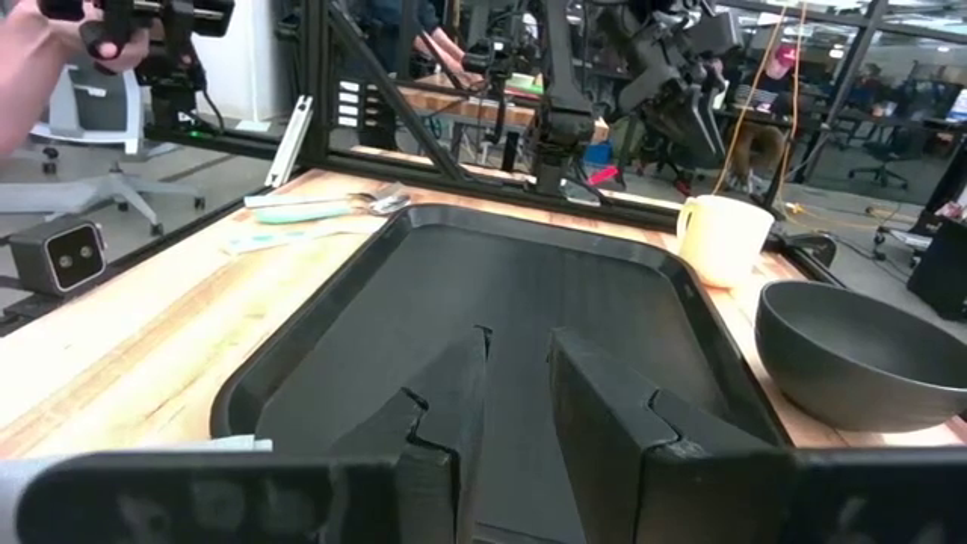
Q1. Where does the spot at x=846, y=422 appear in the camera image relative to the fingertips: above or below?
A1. below

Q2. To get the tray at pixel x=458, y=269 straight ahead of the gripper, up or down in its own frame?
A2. down

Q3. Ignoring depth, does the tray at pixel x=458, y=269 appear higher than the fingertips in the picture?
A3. yes

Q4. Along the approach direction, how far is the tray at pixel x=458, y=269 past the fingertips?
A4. ~395 millimeters

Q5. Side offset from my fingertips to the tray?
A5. 37 millimeters left

